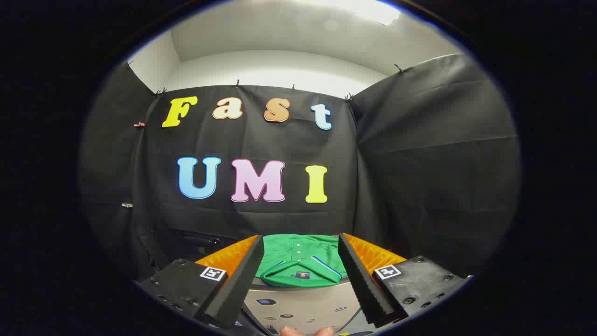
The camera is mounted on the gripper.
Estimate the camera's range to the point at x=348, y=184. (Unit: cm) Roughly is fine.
109 cm
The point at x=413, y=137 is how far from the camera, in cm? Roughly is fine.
63 cm
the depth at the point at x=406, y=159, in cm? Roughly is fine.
70 cm
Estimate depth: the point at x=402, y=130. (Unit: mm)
696 mm
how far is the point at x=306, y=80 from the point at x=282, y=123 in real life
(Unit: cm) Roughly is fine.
66 cm
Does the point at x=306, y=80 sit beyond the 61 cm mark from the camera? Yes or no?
yes
